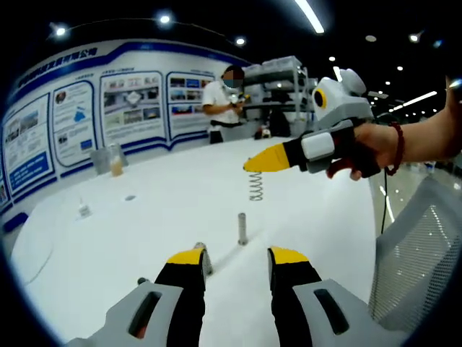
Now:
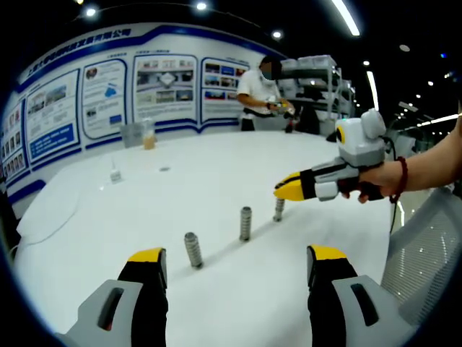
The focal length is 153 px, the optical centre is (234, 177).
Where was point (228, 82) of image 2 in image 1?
[194, 95]
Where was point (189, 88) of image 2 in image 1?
[156, 105]
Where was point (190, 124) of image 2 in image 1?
[160, 142]
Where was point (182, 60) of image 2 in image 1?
[147, 77]
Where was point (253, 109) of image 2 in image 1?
[220, 120]
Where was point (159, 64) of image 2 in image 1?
[125, 83]
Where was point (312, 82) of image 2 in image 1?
[279, 85]
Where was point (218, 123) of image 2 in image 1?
[187, 138]
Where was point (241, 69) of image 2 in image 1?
[206, 80]
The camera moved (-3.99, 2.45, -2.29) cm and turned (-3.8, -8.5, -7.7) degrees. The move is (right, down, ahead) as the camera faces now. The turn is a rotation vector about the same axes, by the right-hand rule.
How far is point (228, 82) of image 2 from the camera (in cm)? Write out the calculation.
Same point in image 1: (194, 95)
Lens distortion: too large to triangulate
Depth ≈ 223.7 cm
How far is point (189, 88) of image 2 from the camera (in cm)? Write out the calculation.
Same point in image 1: (156, 105)
Lens distortion: too large to triangulate
Depth ≈ 192.5 cm
